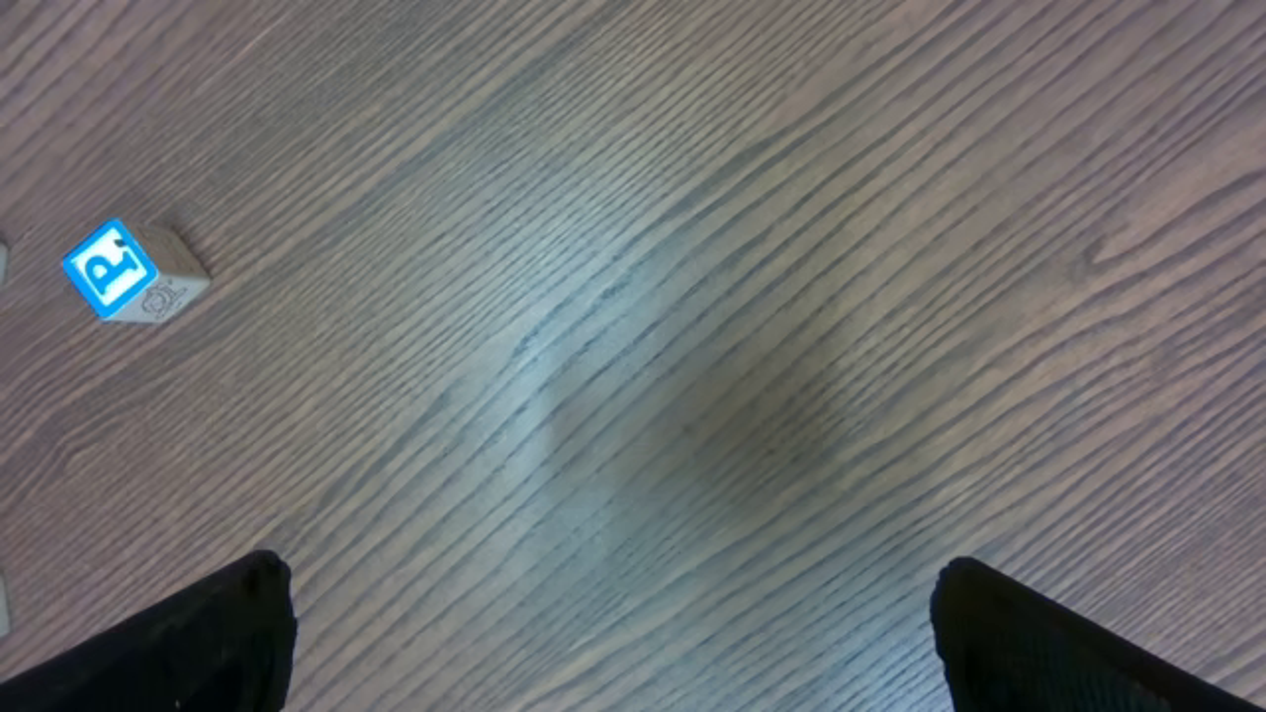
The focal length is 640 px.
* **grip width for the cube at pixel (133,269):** 4 cm
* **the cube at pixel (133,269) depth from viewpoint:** 25 cm
